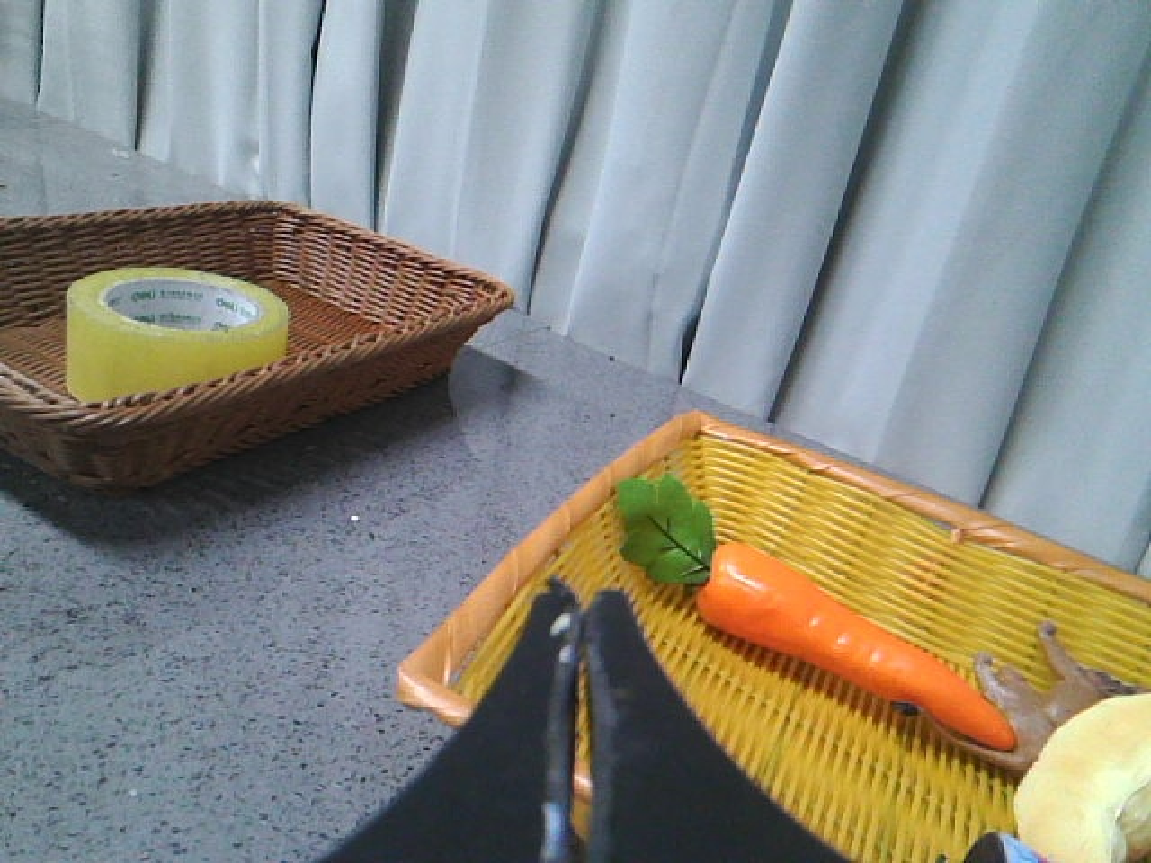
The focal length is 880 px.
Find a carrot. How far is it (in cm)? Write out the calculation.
Position in the image: (752, 597)
Edge pixels: (619, 501), (955, 730)
Span in the image = sqrt((955 - 619)^2 + (730 - 501)^2) = 407 px
Actual span ≈ 16.7 cm
Depth = focal length * actual span / span in the image = 880 * 16.7 / 407 = 36.1 cm
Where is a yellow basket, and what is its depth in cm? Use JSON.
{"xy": [932, 567], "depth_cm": 44.1}
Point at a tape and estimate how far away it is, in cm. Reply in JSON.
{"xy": [150, 328], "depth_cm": 43.3}
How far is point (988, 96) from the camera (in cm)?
56.5
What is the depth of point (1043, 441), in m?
0.613
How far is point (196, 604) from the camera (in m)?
0.361
